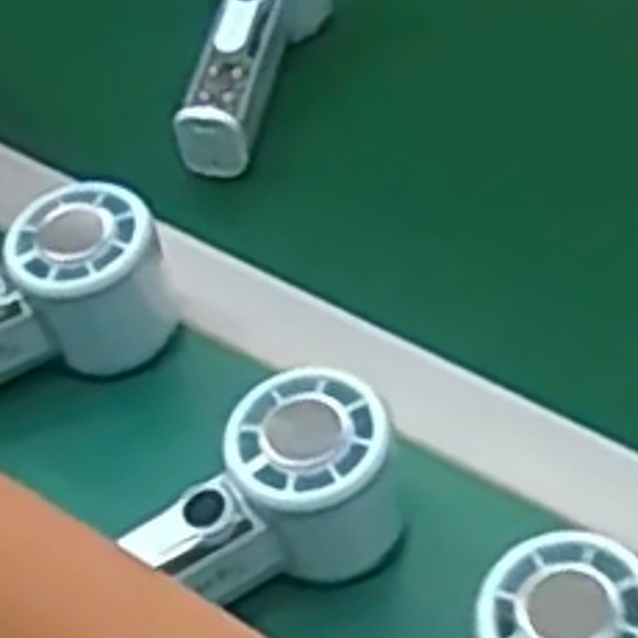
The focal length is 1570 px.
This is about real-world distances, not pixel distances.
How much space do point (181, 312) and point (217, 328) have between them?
1.7cm

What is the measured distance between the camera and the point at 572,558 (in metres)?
0.50

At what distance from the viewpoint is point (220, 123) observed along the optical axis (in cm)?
71.0

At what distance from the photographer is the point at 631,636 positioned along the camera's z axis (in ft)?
1.58

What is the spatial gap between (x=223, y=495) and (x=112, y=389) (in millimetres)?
117

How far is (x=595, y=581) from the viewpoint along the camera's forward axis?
49.4 centimetres

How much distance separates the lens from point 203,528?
54.6cm

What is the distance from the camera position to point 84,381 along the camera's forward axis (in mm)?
654

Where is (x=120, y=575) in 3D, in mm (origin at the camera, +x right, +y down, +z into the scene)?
(-43, 56, 358)

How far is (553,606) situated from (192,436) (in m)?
0.19

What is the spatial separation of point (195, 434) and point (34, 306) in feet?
0.26

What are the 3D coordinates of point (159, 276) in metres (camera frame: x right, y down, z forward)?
(-0.066, -0.018, 0.664)

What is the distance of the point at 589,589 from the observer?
49.4cm

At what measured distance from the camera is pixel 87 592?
1.154 feet

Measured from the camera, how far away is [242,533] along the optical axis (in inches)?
21.55

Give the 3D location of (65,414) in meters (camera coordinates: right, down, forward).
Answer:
(-0.100, 0.037, 0.640)
